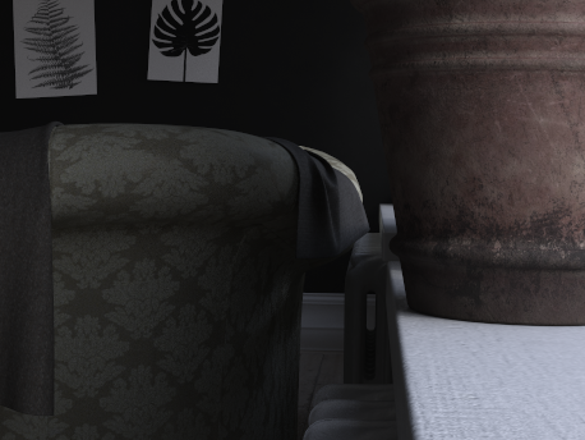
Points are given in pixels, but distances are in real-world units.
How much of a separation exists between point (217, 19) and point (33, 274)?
444 centimetres

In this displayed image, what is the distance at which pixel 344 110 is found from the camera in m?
6.47

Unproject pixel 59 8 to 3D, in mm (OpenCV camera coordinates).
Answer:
(-1334, -1214, 6566)

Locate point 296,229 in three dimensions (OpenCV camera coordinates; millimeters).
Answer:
(11, 21, 2576)

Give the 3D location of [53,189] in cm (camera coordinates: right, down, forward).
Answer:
(-47, -6, 225)

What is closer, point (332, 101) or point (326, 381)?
point (326, 381)

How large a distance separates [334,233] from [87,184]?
704 millimetres

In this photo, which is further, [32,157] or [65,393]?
[65,393]

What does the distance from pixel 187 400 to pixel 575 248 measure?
170 cm

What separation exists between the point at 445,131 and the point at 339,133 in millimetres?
5462

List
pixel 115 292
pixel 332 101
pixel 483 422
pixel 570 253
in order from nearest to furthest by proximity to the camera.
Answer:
pixel 483 422
pixel 570 253
pixel 115 292
pixel 332 101

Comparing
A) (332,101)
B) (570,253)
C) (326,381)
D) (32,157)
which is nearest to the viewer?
(570,253)

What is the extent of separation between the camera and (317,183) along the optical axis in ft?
8.69

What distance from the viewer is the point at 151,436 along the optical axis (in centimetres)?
255

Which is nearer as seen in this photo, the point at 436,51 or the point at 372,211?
the point at 436,51

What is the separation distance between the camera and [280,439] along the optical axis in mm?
3480

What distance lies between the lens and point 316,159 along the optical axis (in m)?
2.77

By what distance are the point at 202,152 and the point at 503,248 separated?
1383mm

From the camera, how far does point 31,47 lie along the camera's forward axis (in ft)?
21.6

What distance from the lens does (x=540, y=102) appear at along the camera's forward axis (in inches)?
39.2

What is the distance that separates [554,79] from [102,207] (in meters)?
1.44

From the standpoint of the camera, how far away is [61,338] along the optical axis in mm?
2468

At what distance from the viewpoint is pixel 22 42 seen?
6.59 metres
